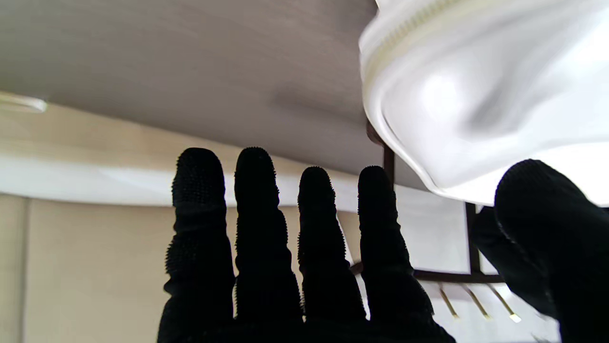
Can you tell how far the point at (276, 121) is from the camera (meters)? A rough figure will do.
Roughly 0.32 meters from the viewpoint.
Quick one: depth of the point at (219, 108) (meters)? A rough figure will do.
Looks like 0.30 meters.
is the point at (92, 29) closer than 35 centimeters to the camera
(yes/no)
Yes.
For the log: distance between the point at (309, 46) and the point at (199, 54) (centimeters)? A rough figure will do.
They're about 9 centimeters apart.
